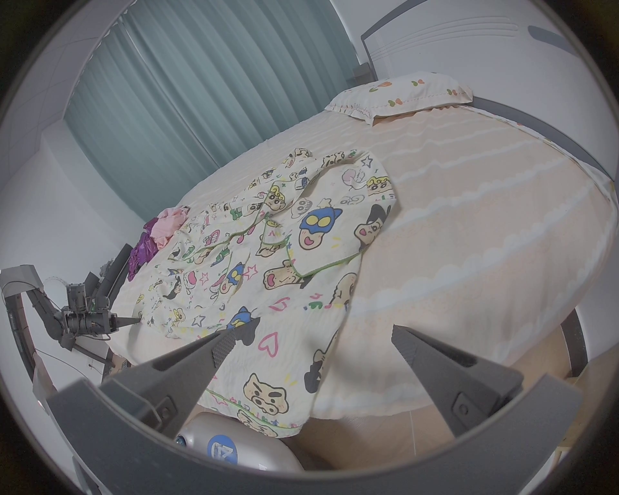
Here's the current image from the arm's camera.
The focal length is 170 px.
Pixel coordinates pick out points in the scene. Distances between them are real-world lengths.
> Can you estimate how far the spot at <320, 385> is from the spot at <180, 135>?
around 209.5cm
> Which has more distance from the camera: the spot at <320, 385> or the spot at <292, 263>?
the spot at <292, 263>
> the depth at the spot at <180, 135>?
around 120.0cm
